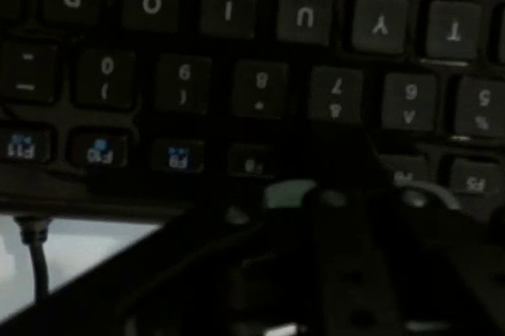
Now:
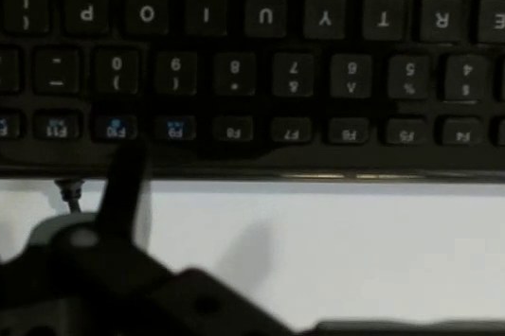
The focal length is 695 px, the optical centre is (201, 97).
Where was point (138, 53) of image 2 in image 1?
[136, 54]
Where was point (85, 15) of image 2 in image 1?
[70, 0]
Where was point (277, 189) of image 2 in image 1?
hidden
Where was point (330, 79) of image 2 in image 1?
[382, 105]
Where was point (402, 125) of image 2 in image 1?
[470, 169]
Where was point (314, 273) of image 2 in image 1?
out of view
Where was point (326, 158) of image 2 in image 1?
hidden
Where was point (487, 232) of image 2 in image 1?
out of view
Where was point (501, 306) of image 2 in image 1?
out of view
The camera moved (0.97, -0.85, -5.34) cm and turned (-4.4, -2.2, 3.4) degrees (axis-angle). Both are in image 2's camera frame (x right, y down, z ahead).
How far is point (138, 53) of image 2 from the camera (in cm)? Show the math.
Match in image 1: (136, 54)
Lens distortion: small
Corrected for the turn = (136, 54) rotated by (4.4, 2.2, -3.4) degrees = (158, 3)
Parallax in y = 3 - 53 = -50 px
Pixels from centre = 3 - 97 = -94 px
Depth = (focal length × move down - pixels from centre × move ahead) / parallax = (695 × (-0.85) - (-94) × (-5.34)) / (-50) = (-590.75 - 501.96) / (-50) = -1092.71 / (-50) = 21.9 cm
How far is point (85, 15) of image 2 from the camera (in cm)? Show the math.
Match in image 1: (70, 0)
Lens distortion: small
Corrected for the turn = (70, 0) rotated by (4.4, 2.2, -3.4) degrees = (89, -47)
Parallax in y = -47 - 15 = -62 px
Pixels from centre = -47 - 97 = -144 px
Depth = (focal length × move down - pixels from centre × move ahead) / parallax = (695 × (-0.85) - (-144) × (-5.34)) / (-62) = (-590.75 - 768.96) / (-62) = -1359.71 / (-62) = 21.9 cm
